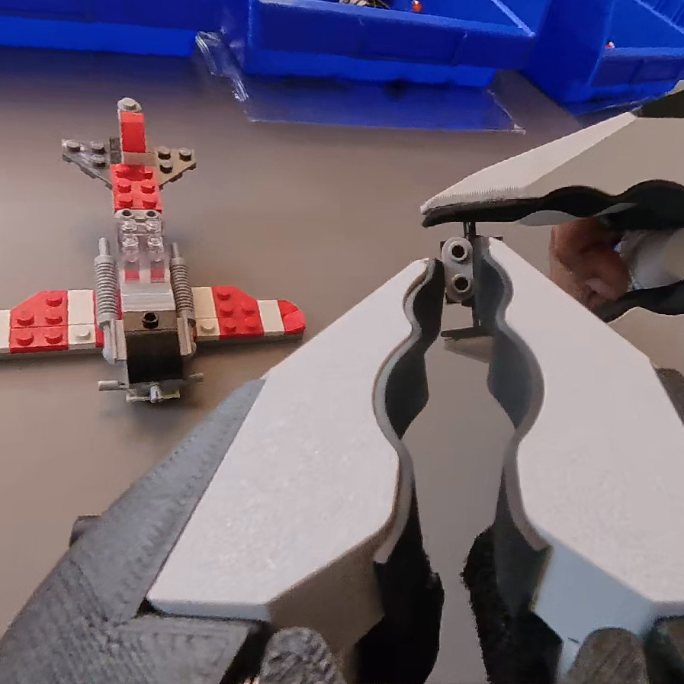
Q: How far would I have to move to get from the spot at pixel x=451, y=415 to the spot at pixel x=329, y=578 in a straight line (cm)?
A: About 18.5 cm.
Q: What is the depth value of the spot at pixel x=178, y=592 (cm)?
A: About 7.1 cm.
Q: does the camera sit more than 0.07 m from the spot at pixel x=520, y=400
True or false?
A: True.
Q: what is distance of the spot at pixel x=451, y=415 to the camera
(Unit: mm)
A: About 248 mm.
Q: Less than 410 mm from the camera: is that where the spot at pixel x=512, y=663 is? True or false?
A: True.
